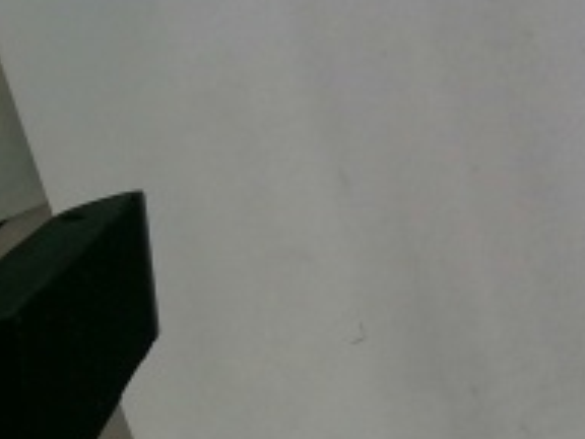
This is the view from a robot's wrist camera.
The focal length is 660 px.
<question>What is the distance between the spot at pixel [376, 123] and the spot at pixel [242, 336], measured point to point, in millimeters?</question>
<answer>I'd say 102 millimeters.</answer>
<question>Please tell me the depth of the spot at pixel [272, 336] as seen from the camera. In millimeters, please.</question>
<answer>Estimated at 275 millimeters.</answer>
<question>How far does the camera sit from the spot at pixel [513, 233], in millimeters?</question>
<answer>264 millimeters.</answer>
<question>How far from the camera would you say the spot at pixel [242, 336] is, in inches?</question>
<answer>Roughly 11 inches from the viewpoint.</answer>
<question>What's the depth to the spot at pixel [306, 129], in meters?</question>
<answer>The spot at pixel [306, 129] sits about 0.26 meters away.</answer>
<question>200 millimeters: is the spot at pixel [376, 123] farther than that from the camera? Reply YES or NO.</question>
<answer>YES</answer>
